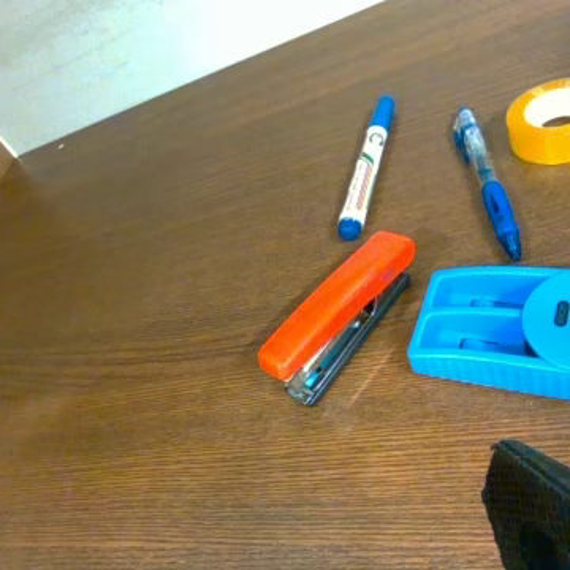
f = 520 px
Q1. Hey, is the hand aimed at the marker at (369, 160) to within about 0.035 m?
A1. No

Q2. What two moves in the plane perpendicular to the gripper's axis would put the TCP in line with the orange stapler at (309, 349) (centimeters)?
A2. It's 3.2 cm to the right and 6.1 cm down.

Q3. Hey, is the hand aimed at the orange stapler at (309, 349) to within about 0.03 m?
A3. No

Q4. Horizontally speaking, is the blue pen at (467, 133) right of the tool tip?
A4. Yes

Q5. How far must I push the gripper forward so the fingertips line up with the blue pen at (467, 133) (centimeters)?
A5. 26.5 cm in the pointing direction.

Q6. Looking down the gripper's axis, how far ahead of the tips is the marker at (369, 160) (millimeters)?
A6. About 277 mm along the axis.

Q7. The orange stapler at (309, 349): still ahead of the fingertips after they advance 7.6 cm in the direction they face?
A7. Yes

